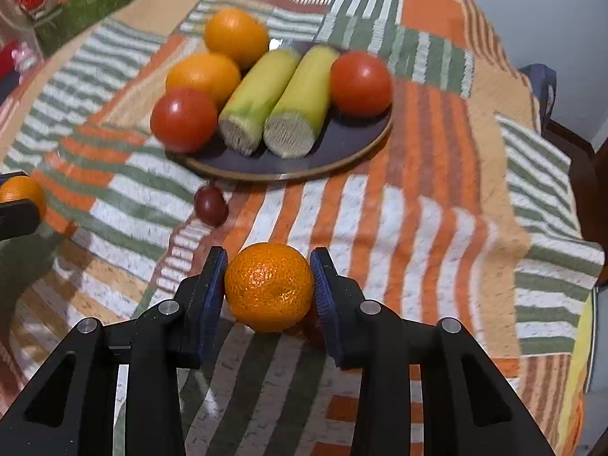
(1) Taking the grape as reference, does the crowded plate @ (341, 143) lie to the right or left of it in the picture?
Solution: right
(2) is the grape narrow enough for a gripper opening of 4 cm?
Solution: yes
